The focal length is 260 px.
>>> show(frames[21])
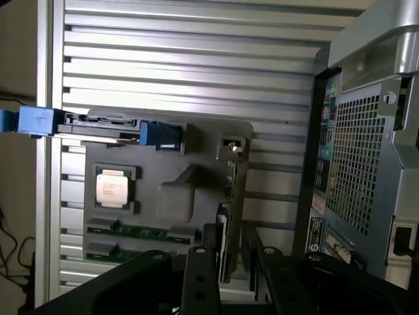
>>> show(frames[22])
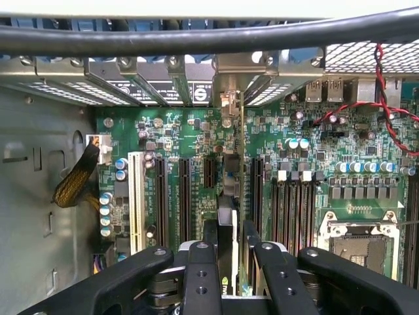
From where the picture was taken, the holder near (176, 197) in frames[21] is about 0.20 metres away.
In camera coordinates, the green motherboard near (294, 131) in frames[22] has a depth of 0.22 metres.
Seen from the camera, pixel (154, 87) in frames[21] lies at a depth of 0.34 metres.
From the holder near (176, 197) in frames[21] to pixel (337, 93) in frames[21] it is 0.21 metres.
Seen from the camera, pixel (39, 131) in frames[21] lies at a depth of 0.19 metres.
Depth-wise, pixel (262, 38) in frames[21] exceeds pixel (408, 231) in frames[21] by 0.15 metres.
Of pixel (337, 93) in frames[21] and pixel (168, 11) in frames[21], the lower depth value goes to pixel (337, 93) in frames[21].
